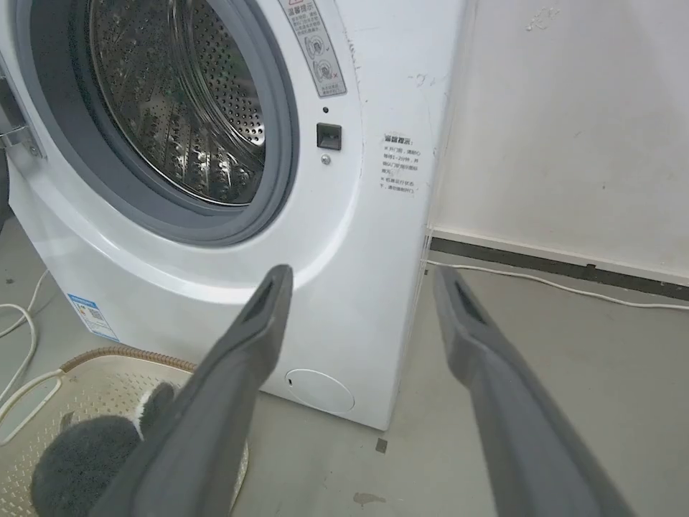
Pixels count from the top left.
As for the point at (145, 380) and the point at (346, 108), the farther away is the point at (145, 380).
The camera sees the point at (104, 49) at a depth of 0.44 m.
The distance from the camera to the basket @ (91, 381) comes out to 0.53 m.
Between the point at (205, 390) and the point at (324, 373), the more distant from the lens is the point at (324, 373).
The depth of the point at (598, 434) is 0.57 m.
